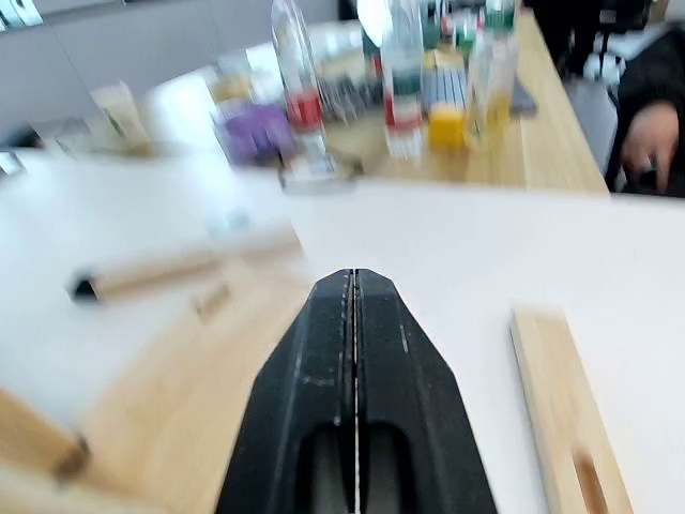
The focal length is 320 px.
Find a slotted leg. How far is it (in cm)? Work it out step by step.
Pixel: (557, 397)
Opposite edges: (530, 419), (597, 405)
Apparent span = √((597 - 530)² + (419 - 405)²) = 68 px
Actual span ≈ 3.7 cm
Depth = focal length × actual span / apparent span = 320 × 3.7 / 68 = 17.4 cm
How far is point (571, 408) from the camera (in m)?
0.18
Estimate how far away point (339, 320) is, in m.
0.07
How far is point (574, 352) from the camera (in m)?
0.20
